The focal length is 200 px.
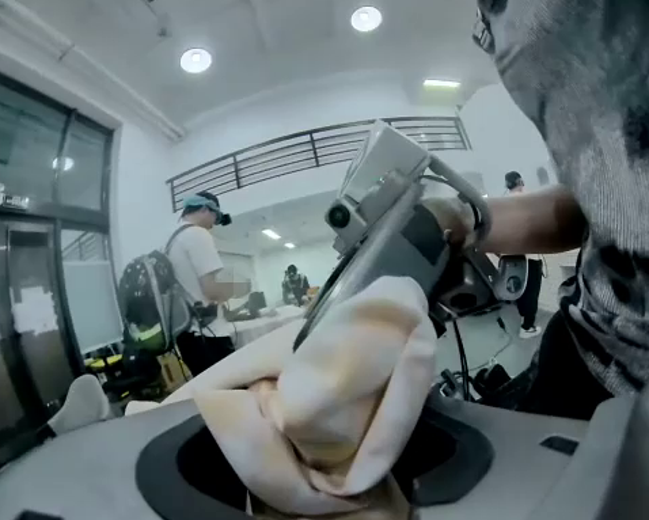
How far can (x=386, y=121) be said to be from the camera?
11.689 ft

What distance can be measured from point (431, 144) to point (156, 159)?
5401mm

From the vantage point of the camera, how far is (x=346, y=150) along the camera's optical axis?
3608 mm

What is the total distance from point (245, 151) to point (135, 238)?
8.232 feet

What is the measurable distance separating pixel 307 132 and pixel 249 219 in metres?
1.997

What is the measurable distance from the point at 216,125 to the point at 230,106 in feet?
1.697

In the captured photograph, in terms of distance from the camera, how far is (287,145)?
3.631 meters

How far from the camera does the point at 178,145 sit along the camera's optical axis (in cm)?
373.7

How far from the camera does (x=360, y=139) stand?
11.844 ft

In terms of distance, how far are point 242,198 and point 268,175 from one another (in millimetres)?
631

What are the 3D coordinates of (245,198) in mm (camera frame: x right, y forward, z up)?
(-1429, 3578, 1138)

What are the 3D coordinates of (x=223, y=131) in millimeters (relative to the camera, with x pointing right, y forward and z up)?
(-2029, 3690, 2708)

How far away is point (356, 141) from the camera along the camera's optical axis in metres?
3.608

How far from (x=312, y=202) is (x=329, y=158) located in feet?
2.879

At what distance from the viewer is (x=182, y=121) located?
3.615m

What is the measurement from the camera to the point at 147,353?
1.632 metres

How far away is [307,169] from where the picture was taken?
3.590 meters

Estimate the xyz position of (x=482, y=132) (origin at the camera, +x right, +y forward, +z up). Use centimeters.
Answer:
(319.2, 333.3, 270.8)
